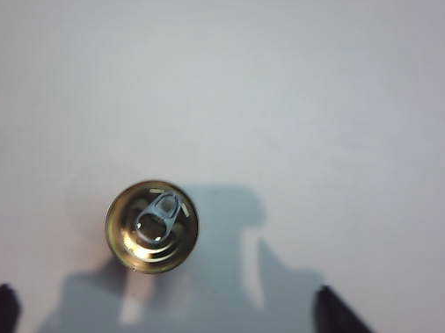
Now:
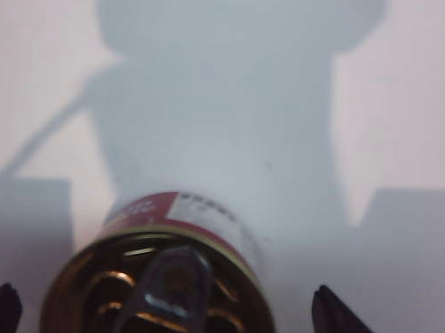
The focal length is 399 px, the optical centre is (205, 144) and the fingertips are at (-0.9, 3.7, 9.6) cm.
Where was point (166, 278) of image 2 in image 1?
[163, 203]
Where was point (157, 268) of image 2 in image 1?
[160, 199]
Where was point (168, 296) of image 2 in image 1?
[162, 209]
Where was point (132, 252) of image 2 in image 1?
[152, 190]
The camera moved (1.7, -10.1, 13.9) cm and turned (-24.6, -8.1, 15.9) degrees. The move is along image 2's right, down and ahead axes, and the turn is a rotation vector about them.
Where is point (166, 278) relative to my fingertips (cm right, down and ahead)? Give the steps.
In image 1: (163, 203)
Lens distortion: small
Corrected for the turn = (163, 203) rotated by (24.6, 8.1, -15.9) degrees = (213, 32)
Parallax in y = 32 - 278 = -246 px
Pixels from centre = 32 - 144 = -112 px
Depth = (focal length · move down - pixels from centre · move ahead) / parallax = (399 · (-10.1) - (-112) · 13.9) / (-246) = (-4029.9 - (-1556.8)) / (-246) = -2473.1 / (-246) = 10.1 cm
Right of the camera = (x - centre x) · depth / focal length = (166 - 205) · 10.1 / 399 = -1.0 cm
Down from the camera = (y - centre y) · depth / focal length = (278 - 144) · 10.1 / 399 = 3.4 cm
Offset = (right, down, depth) - fingertips = (-1.0, 3.4, 10.1) - (-0.9, 3.7, 9.6) = (-0.1, -0.3, 0.5) cm
Between the fingers? maybe
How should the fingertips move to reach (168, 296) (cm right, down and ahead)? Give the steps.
In image 1: (162, 209)
Lens distortion: small
Corrected for the turn = (162, 209) rotated by (24.6, 8.1, -15.9) degrees = (214, 38)
Parallax in y = 38 - 296 = -258 px
Pixels from centre = 38 - 144 = -106 px
Depth = (focal length · move down - pixels from centre · move ahead) / parallax = (399 · (-10.1) - (-106) · 13.9) / (-258) = (-4029.9 - (-1473.4)) / (-258) = -2556.5 / (-258) = 9.9 cm
Right of the camera = (x - centre x) · depth / focal length = (168 - 205) · 9.9 / 399 = -0.9 cm
Down from the camera = (y - centre y) · depth / focal length = (296 - 144) · 9.9 / 399 = 3.8 cm
Offset = (right, down, depth) - fingertips = (-0.9, 3.8, 9.9) - (-0.9, 3.7, 9.6) = (0.0, 0.1, 0.3) cm
Between the fingers? yes
